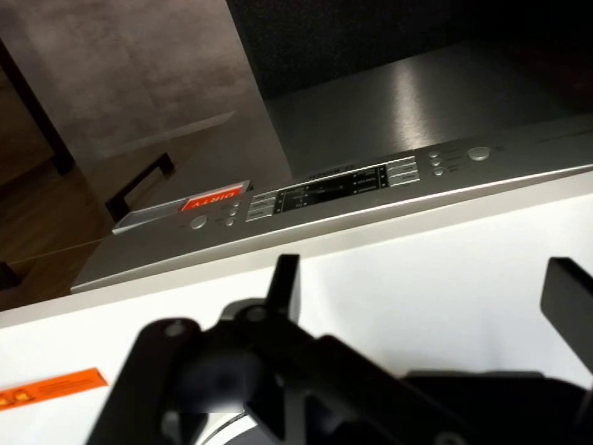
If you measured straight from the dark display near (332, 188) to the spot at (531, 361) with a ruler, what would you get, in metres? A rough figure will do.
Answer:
Approximately 0.25m.
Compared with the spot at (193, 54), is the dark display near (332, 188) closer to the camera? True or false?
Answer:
true
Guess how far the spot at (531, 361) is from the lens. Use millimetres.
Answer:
412mm.
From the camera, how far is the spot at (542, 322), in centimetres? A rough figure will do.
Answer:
Maybe 39cm.
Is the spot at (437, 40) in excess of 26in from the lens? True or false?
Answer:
true
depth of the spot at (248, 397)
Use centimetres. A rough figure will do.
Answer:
I'd say 12cm.
